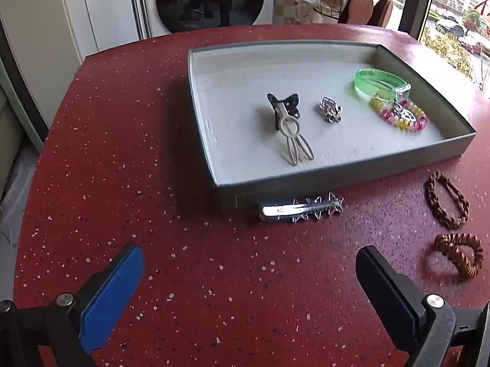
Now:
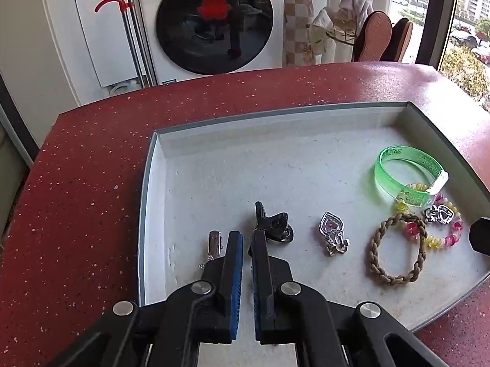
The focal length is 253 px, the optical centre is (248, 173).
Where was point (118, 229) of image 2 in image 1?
[160, 116]
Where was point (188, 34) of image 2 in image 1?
[183, 9]
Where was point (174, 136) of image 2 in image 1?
[204, 54]
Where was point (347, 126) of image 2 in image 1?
[332, 57]
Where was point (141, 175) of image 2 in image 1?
[175, 85]
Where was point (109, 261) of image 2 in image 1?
[153, 136]
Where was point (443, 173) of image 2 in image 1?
[406, 84]
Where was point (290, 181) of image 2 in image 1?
[293, 84]
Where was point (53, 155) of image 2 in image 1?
[85, 84]
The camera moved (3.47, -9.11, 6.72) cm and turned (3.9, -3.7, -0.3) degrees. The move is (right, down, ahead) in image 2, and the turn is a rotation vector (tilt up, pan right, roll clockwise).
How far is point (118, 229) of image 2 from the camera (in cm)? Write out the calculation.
Match in image 1: (160, 116)
Lens distortion: too large to triangulate
Depth ≈ 19.0 cm
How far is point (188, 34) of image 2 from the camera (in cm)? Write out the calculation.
Match in image 1: (183, 9)
Lens distortion: too large to triangulate
Depth ≈ 90.6 cm
